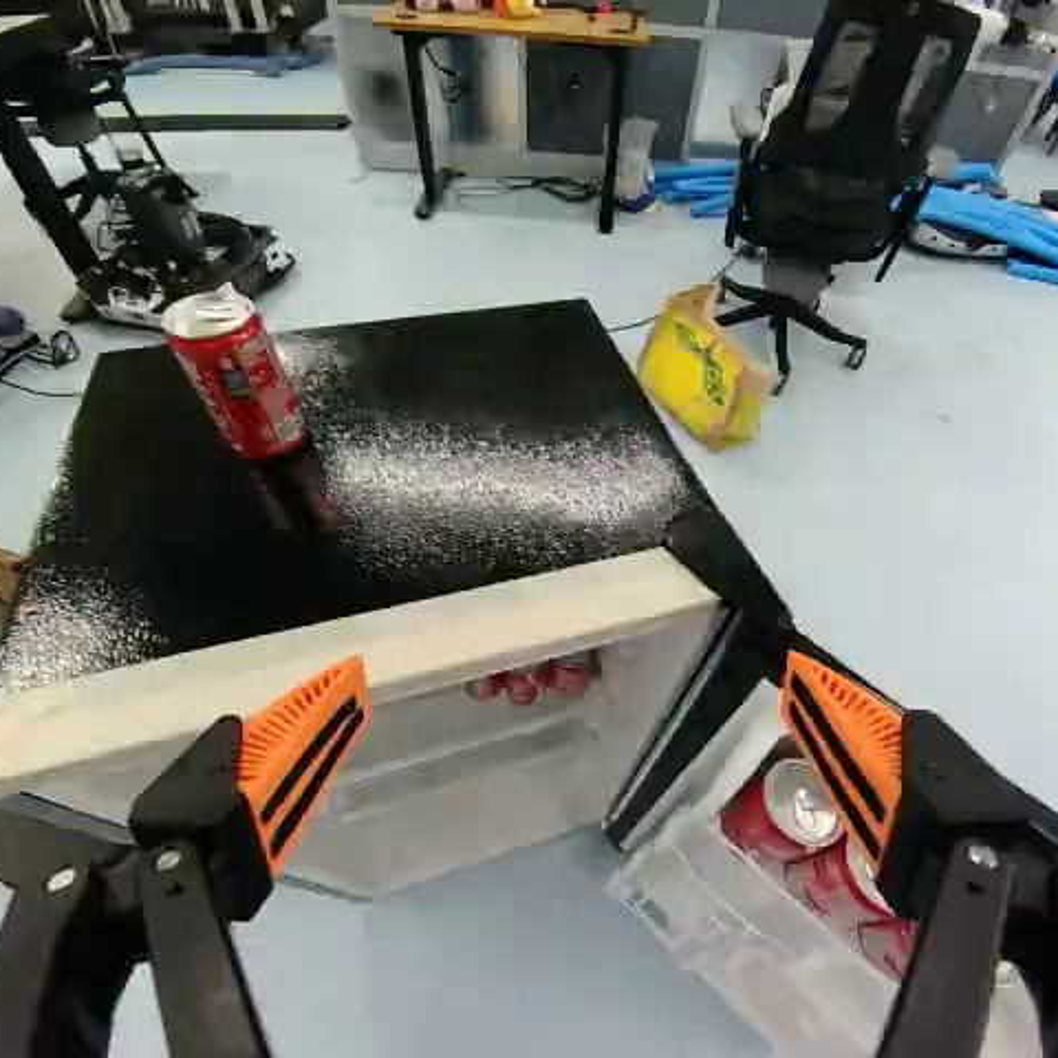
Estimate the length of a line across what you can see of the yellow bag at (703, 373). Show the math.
Real size ≈ 47.7 cm
Edge pixels: (663, 312), (746, 439)
Apparent size = √((746 − 663)² + (439 − 312)²) = 152 px
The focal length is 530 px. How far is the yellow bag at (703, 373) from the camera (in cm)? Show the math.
Distance from the camera = focal length × real size ÷ apparent size = 530 × 47.7 ÷ 152 = 166.3 cm
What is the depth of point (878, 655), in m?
1.239
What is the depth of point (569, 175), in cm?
270.2
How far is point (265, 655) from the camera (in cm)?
30.3
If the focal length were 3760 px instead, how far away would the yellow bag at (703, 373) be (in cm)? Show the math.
Distance from the camera = focal length × real size ÷ apparent size = 3760 × 47.7 ÷ 152 = 1179.9 cm
